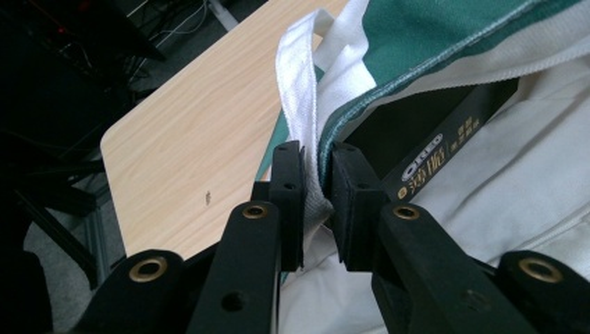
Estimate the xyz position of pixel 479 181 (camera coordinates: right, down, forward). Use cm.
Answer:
(13.7, 1.1, 22.1)

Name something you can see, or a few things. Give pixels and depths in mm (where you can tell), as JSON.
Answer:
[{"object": "box", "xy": [430, 139], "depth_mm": 203}, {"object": "white strap", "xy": [295, 77]}]

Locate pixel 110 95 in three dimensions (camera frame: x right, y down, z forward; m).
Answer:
(-0.856, -0.333, 1.401)

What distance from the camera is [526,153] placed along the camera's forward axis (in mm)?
218

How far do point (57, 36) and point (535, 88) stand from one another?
190.6 cm

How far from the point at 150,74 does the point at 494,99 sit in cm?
169.6

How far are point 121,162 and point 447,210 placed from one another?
38.7cm

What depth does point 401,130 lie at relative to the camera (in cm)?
20.8

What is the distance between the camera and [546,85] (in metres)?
0.230

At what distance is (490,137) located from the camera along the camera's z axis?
0.233m

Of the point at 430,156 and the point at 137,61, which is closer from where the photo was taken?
the point at 430,156

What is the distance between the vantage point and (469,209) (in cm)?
21.3

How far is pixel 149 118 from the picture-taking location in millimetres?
416

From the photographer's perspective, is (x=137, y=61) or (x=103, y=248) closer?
(x=103, y=248)

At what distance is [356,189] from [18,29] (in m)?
1.585

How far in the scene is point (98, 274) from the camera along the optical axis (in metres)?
1.124

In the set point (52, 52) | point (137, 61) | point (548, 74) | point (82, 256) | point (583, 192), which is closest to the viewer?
point (583, 192)

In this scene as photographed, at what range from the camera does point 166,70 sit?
5.100ft
